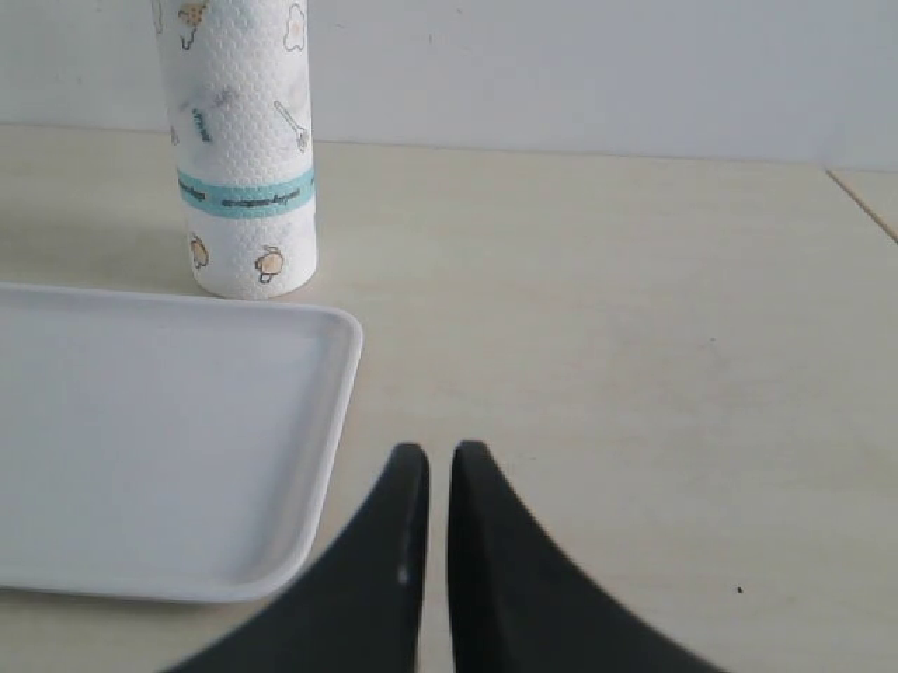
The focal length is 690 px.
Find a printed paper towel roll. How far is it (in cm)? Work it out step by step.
Location: (232, 55)
Endpoints: (175, 150), (311, 144)
Size in pixels = √((311 − 175)² + (150 − 144)²) = 136 px
Physical size ≈ 7.7 cm
Distance from the camera = focal length × physical size / size in pixels = 690 × 7.7 / 136 = 39.1 cm
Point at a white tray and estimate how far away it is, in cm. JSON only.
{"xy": [173, 424], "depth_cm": 35.5}
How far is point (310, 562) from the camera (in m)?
0.29
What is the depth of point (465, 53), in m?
0.61
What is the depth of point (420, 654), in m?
0.27
